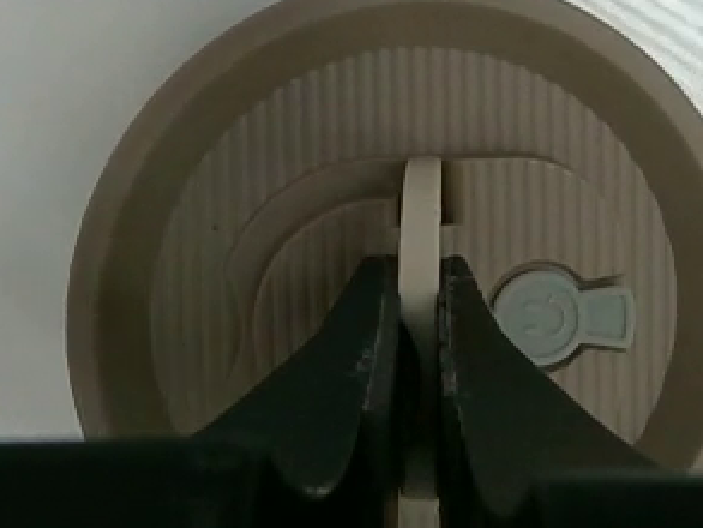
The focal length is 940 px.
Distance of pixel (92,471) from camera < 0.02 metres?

Nope

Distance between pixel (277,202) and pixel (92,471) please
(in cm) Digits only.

11.7

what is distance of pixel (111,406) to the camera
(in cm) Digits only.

15.2

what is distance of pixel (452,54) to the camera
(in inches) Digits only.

5.8

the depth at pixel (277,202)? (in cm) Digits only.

15.1

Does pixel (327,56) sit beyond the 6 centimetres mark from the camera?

Yep

